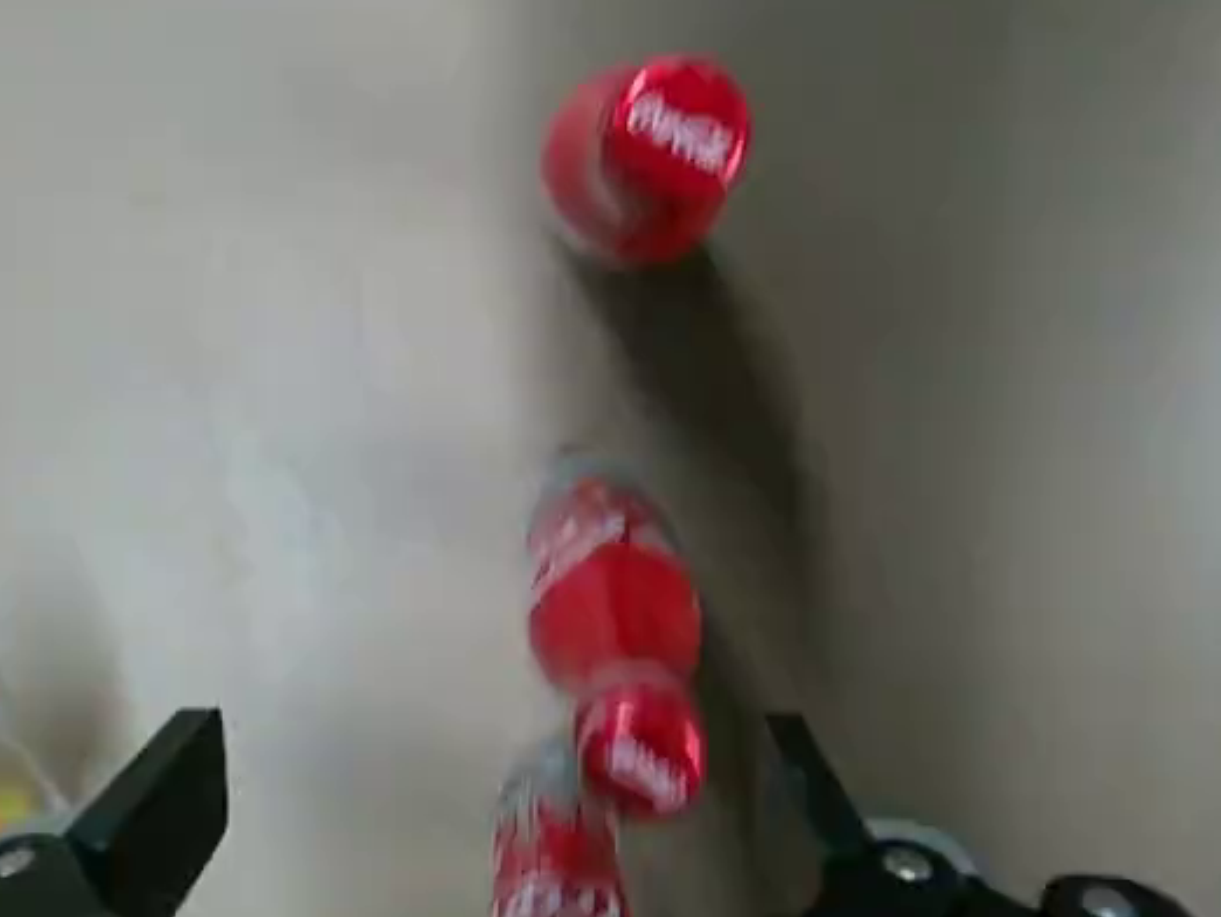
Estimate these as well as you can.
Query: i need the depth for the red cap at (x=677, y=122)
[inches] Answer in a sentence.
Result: It's 6.9 in away.
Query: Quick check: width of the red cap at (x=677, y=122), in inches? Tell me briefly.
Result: 1.1 in wide.
